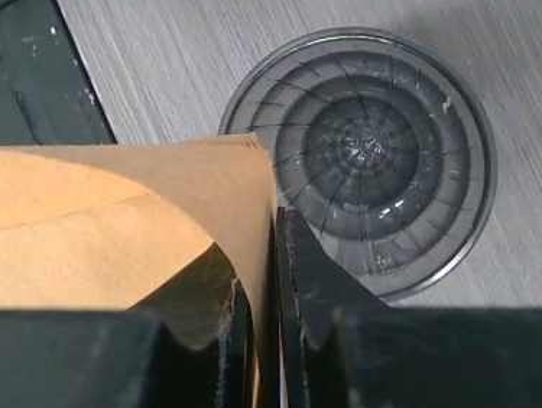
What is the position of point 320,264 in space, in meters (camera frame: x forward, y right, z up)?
(0.102, 0.009, -0.010)

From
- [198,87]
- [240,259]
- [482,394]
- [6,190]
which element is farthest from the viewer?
[198,87]

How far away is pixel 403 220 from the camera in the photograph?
340mm

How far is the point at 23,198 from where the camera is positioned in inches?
5.39

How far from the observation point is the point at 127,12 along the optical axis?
0.399 meters

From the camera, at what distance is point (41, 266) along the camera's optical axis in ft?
0.476

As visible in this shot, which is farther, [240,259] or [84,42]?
[84,42]

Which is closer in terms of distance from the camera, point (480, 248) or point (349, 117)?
point (349, 117)

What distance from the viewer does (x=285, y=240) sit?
0.116 meters

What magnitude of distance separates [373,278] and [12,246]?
0.144m

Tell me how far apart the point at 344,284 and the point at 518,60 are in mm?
304

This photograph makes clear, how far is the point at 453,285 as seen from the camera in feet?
1.261

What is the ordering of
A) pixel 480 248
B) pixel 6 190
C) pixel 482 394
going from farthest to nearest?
pixel 480 248
pixel 6 190
pixel 482 394

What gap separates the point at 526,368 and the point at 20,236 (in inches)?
5.19

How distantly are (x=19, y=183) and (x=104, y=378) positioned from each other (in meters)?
0.112

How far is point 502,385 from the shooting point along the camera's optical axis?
3.3 centimetres

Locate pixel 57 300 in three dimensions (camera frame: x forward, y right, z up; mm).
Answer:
(150, -55, -25)

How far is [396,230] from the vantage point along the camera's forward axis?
341mm

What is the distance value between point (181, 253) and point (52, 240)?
1.26 inches

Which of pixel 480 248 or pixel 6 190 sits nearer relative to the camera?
pixel 6 190

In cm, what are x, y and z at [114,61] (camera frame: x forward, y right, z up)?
(41.1, -11.5, 10.5)

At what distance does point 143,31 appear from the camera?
1.311ft

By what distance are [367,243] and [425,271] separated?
0.402 feet
